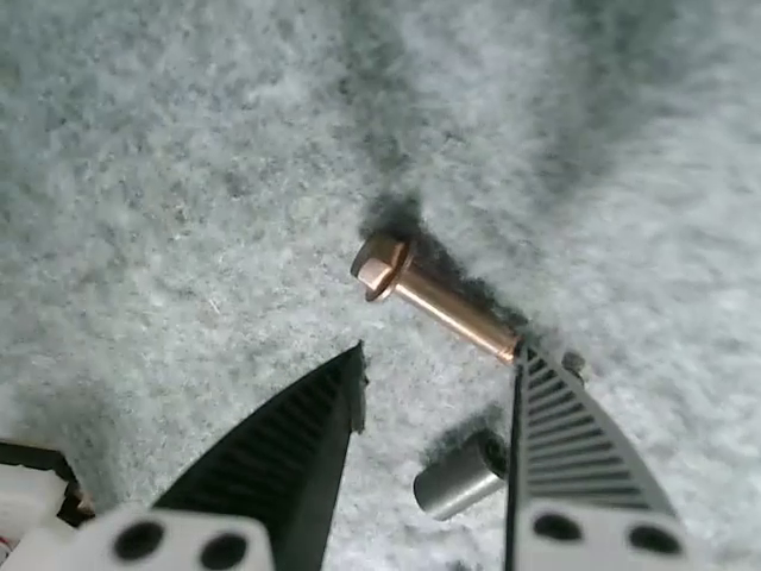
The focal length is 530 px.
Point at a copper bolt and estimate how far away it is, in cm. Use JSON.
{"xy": [434, 297], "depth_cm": 14.4}
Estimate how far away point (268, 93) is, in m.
0.13
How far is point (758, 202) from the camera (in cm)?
12.2
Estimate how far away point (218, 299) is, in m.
0.17
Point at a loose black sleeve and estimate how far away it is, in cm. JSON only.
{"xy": [458, 475], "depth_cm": 17.2}
